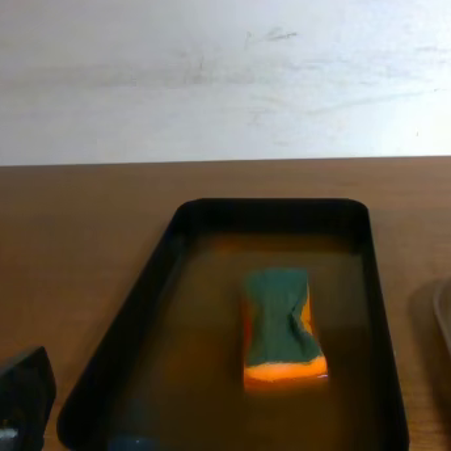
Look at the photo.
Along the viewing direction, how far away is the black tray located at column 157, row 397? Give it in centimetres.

It's roughly 28.2 centimetres from the lens.

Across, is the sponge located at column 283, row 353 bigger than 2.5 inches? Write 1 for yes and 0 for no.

0

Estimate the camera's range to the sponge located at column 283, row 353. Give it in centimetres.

Close to 28.3 centimetres.

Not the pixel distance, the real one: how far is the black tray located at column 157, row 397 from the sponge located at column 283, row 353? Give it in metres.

My estimate is 0.089 metres.

